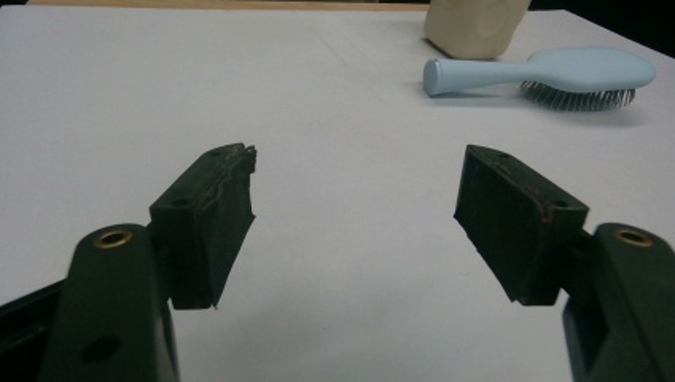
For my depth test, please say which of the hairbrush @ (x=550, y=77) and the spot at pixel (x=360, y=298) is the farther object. the hairbrush @ (x=550, y=77)
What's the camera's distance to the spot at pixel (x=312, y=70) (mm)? 316 millimetres
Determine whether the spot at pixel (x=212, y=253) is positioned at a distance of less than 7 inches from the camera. yes
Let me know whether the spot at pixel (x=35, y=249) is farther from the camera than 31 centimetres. no
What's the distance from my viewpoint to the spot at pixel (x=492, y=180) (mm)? 93 millimetres
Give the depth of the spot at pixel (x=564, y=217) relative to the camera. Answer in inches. 3.0 inches
